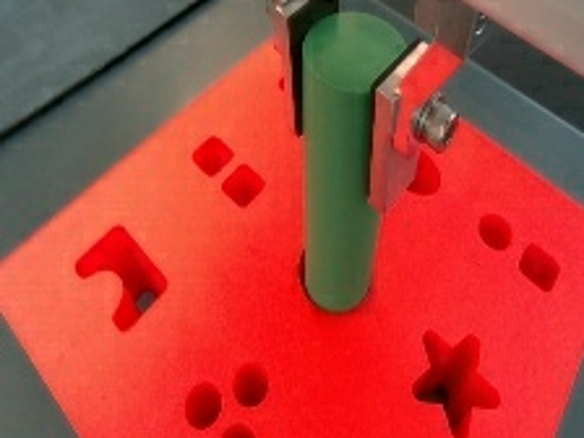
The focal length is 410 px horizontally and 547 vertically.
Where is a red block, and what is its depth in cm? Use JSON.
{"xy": [238, 421], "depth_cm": 16.2}
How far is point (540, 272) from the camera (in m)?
0.21
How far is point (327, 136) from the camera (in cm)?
12.7
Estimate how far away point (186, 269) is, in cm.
19.1
